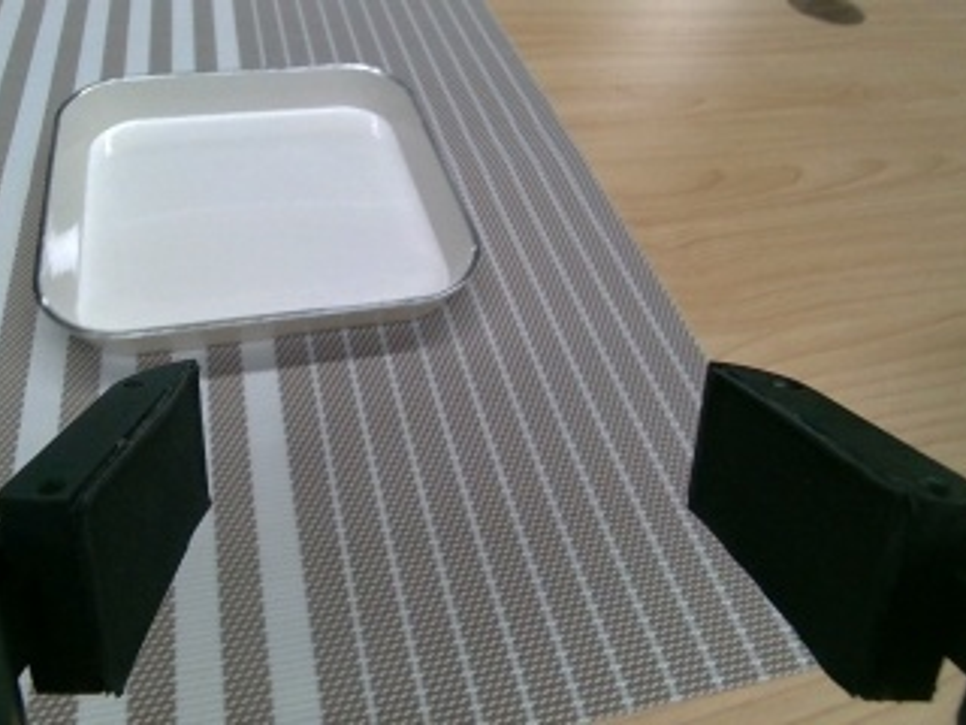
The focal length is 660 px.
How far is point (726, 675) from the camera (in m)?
0.169
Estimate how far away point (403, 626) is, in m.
0.171
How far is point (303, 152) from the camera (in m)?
0.290
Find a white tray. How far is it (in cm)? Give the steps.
Location: (258, 219)
Opposite edges: (45, 219), (455, 195)
Apparent span = √((455 - 45)² + (219 - 195)²) = 411 px
Real span ≈ 15.0 cm
Distance from the camera = focal length · real span / apparent span = 660 · 15.0 / 411 = 24.1 cm
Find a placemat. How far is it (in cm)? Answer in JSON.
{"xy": [457, 566], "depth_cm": 18.2}
